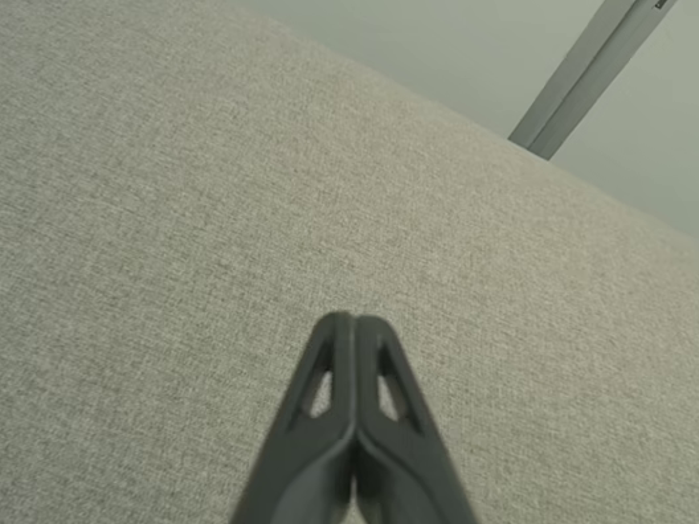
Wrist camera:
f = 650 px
Along the viewing direction, how far away is the spot at (315, 224)?
(A) 0.589 m
(B) 2.640 m
(C) 1.247 m
(D) 0.278 m
(D)
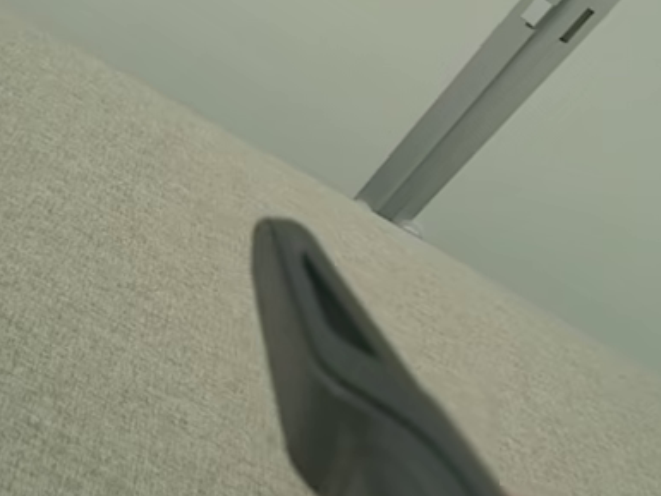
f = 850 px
Along the viewing direction, how far away is the spot at (54, 404)?
(A) 0.122 m
(B) 0.253 m
(C) 0.524 m
(B)
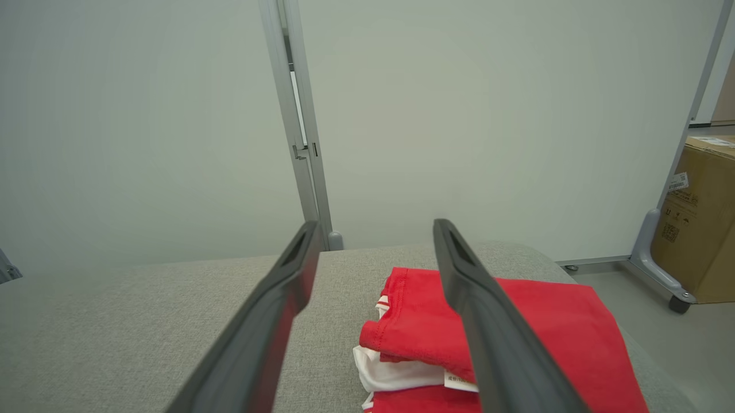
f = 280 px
Along the viewing direction, how far away is the garment near (571, 329)?
(A) 1.492 m
(B) 0.215 m
(C) 0.782 m
(D) 0.409 m
(B)
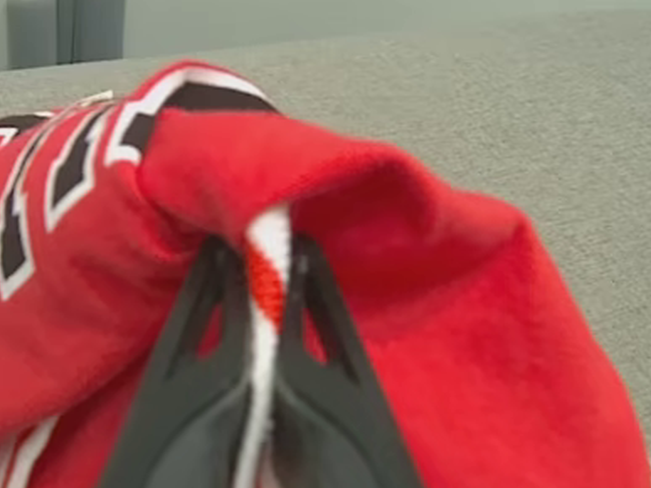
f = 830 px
Along the viewing direction, how far away is the spot at (591, 162)?
(A) 0.368 m
(B) 0.579 m
(A)
